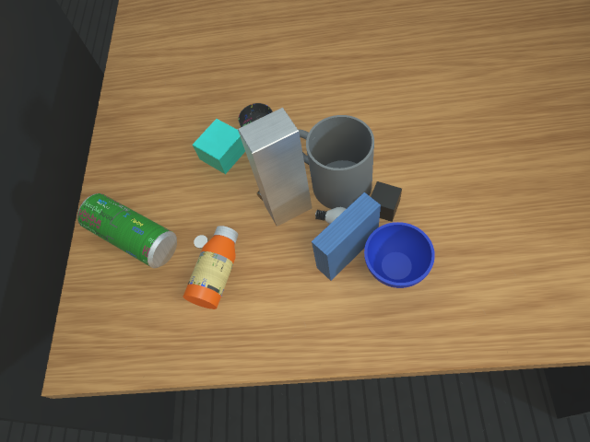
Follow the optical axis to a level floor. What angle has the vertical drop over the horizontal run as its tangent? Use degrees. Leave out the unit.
62
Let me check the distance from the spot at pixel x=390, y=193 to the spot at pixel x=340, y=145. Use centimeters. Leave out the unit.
9.8
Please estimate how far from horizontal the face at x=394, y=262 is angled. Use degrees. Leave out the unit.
0
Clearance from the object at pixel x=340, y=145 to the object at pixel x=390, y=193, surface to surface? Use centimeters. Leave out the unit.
0.8
